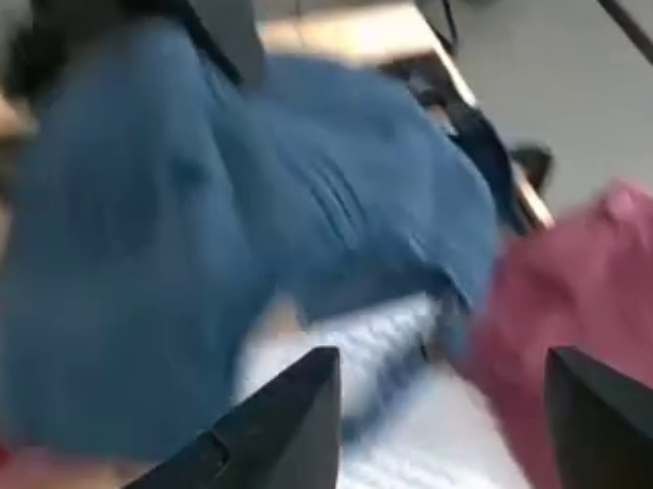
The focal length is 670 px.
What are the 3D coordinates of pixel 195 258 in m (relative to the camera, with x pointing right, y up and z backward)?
(-0.034, -0.004, -0.177)

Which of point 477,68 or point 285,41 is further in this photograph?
point 477,68

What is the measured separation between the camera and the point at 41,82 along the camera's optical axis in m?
0.28

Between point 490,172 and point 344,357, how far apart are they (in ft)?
1.01

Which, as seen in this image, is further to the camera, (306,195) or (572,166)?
(572,166)

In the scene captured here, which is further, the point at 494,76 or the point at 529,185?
the point at 494,76

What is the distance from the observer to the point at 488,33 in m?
2.18

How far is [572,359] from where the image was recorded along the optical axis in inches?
3.77

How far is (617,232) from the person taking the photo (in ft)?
1.17

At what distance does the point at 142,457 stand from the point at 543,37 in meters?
2.27

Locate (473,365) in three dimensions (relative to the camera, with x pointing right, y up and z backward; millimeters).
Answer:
(92, -75, -401)

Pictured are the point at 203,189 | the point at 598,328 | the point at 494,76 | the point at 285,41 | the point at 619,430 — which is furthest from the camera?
the point at 494,76

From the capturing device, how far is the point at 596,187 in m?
1.80

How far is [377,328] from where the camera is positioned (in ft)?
1.45

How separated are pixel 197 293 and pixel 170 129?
0.05 metres

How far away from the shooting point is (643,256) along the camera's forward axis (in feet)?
1.19

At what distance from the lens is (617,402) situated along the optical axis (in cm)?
7.9

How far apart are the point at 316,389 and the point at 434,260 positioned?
117 millimetres

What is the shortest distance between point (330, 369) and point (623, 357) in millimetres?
324

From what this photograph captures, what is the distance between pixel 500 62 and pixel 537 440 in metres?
1.92

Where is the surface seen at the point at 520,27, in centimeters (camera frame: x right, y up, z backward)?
(66.6, 73.9, -221.0)

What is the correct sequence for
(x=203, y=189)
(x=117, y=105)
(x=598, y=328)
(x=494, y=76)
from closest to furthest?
(x=203, y=189)
(x=117, y=105)
(x=598, y=328)
(x=494, y=76)

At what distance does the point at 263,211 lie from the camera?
18.5 centimetres
